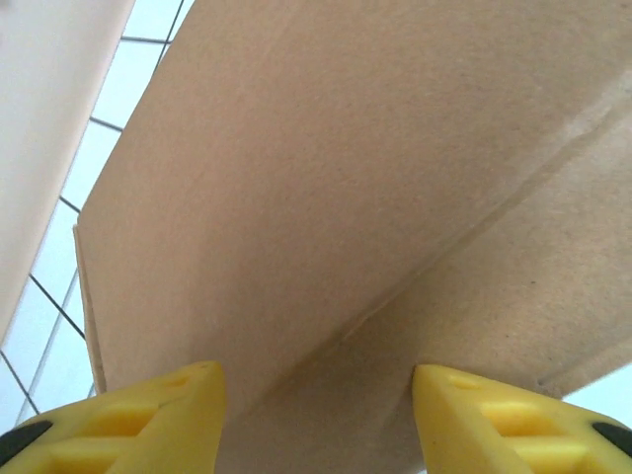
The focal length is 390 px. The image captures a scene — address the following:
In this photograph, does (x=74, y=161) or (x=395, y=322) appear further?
(x=74, y=161)

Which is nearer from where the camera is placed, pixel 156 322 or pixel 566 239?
pixel 566 239

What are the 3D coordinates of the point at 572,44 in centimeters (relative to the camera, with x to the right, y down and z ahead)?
(4.8, -3.6, 7.3)

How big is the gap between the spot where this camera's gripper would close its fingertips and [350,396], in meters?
0.01

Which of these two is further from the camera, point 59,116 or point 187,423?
point 59,116

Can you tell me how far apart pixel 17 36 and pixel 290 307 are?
1.608ft

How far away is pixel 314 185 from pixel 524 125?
5.4cm

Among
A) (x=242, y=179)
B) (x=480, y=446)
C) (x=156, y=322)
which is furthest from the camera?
(x=156, y=322)

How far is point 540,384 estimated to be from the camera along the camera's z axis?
0.08 metres

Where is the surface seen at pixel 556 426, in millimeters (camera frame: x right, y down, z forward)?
(41, 31, 65)

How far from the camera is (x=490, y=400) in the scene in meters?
0.07

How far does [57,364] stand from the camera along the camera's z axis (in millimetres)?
392

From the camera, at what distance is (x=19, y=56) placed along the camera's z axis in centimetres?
41.8

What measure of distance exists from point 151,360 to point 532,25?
16.0cm

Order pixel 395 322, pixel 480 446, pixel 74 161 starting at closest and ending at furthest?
pixel 480 446
pixel 395 322
pixel 74 161

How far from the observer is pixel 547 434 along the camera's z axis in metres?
0.07

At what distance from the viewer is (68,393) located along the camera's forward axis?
14.61 inches

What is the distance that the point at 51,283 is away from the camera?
1.409 ft

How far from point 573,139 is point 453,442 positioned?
0.197ft

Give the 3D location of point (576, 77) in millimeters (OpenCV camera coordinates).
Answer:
(48, -30, 71)

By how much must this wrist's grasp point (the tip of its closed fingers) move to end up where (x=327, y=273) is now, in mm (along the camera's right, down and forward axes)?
(2, -25, 10)

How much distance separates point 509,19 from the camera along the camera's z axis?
8.1cm

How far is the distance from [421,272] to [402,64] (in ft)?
0.17

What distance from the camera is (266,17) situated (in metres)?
0.14

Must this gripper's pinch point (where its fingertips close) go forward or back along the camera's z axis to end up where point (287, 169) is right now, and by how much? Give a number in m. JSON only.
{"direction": "forward", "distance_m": 0.025}

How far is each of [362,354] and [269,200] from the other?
0.180 ft

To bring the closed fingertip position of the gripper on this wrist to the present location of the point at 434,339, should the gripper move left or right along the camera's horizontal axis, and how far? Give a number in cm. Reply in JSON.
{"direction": "right", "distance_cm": 2.6}
